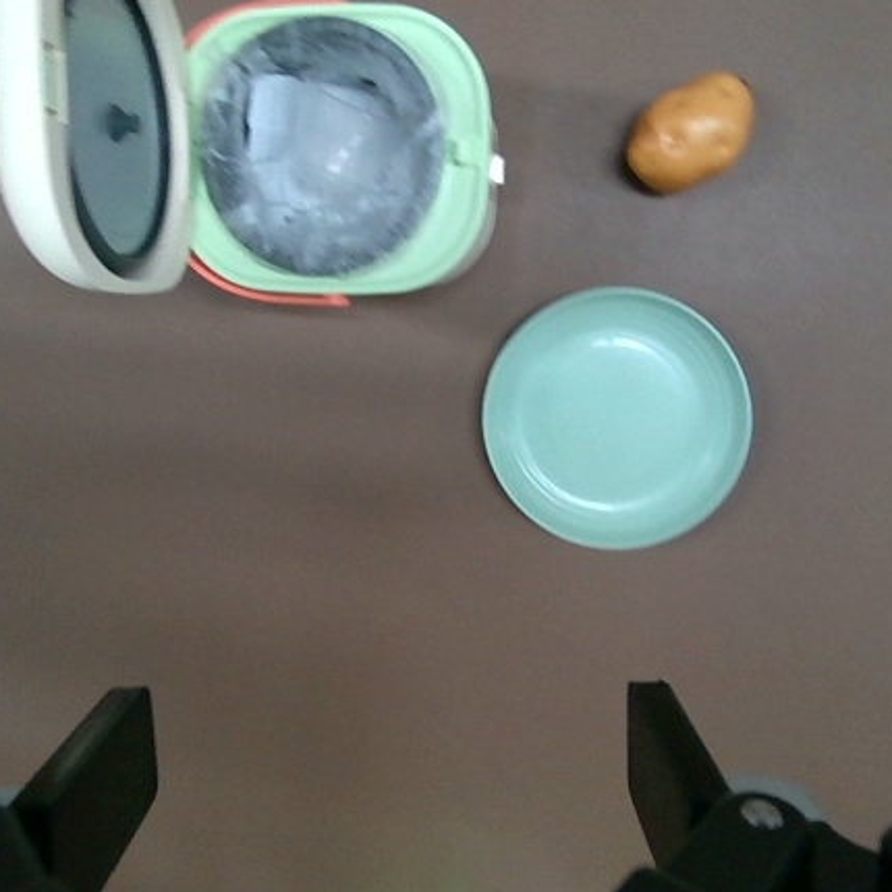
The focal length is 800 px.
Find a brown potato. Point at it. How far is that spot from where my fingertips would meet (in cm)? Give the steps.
Where the fingertips would meet: at (398, 674), depth ≈ 15.5 cm
Brown potato: at (691, 133), depth ≈ 53.8 cm
Ahead = object depth − fingertip depth = 53.8 − 15.5 = 38.3 cm
Right of the fingertips ≈ 17.4 cm
Down from the fingertips ≈ -23.3 cm
Distance = √(ahead² + right² + down²) = √(38.3² + 17.4² + (-23.3)²) = 48.1 cm
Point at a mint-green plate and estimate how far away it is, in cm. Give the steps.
Position in the image: (617, 409)
Edges: (484, 419), (749, 419)
Apparent size = 749 − 484 = 265 px
Physical size ≈ 19.9 cm
Distance from the camera = focal length × physical size / apparent size = 800 × 19.9 / 265 = 60.1 cm
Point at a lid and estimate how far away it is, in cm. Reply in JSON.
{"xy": [88, 54], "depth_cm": 35.9}
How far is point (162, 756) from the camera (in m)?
0.712
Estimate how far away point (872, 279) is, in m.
0.587
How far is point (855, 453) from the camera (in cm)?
60.5
